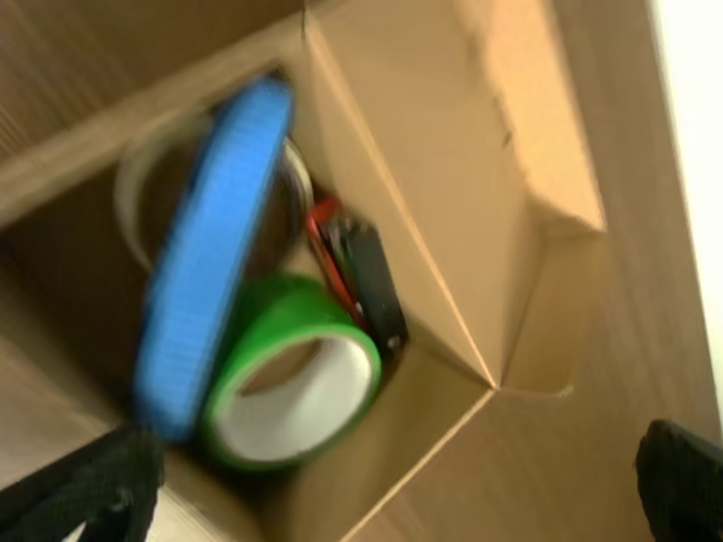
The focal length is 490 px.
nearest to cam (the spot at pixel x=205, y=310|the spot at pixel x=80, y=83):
The spot at pixel x=205, y=310
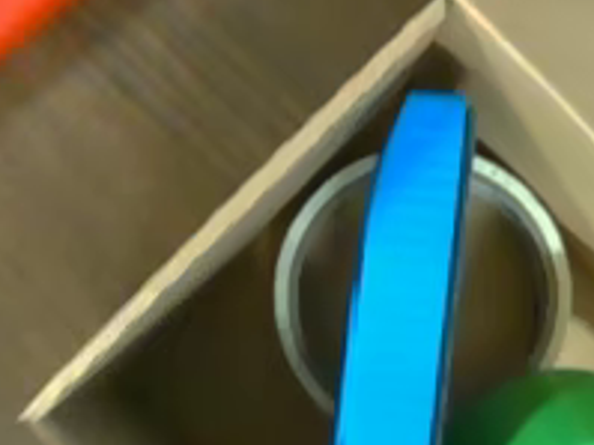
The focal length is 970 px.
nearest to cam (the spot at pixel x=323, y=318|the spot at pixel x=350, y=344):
The spot at pixel x=350, y=344
